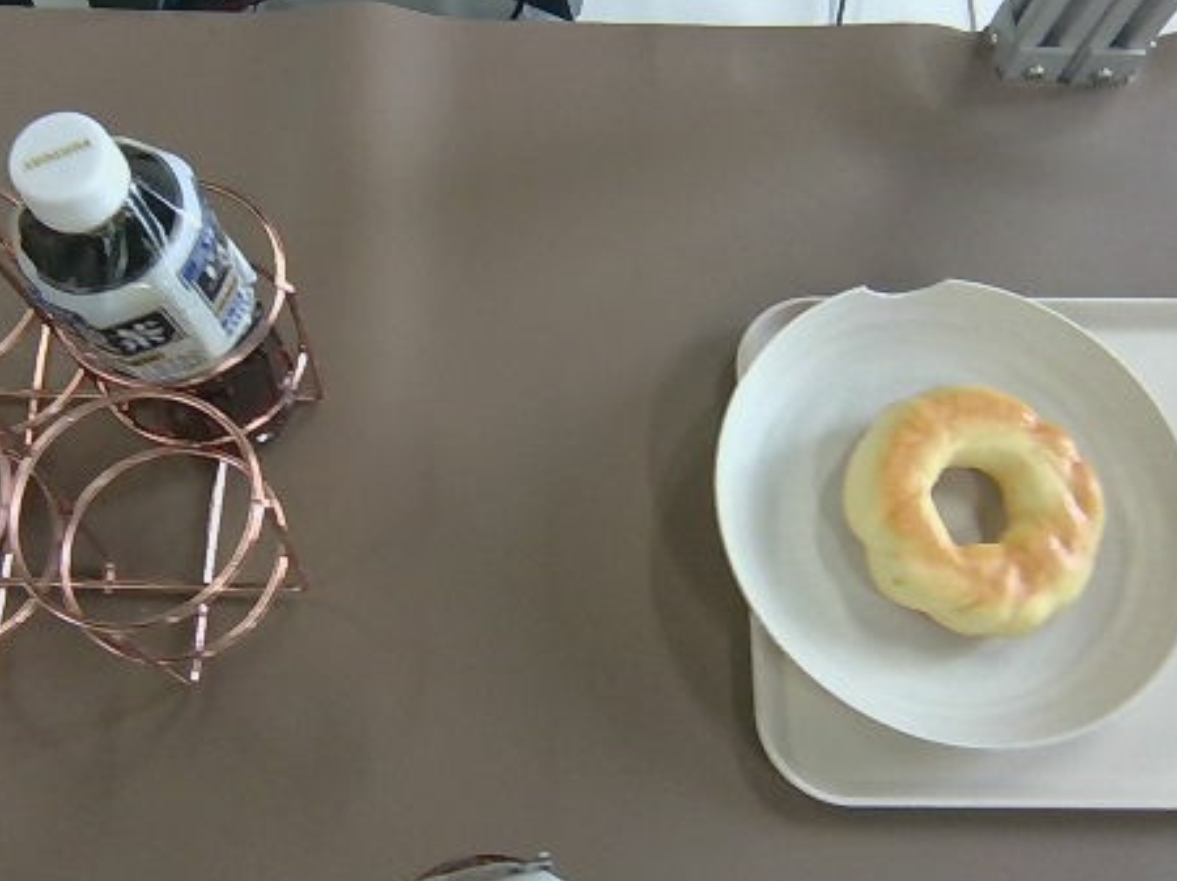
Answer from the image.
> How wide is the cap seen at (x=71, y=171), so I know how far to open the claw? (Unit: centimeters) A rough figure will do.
3 centimeters, roughly.
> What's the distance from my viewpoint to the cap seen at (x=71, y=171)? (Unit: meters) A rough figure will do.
The cap seen at (x=71, y=171) sits about 0.34 meters away.
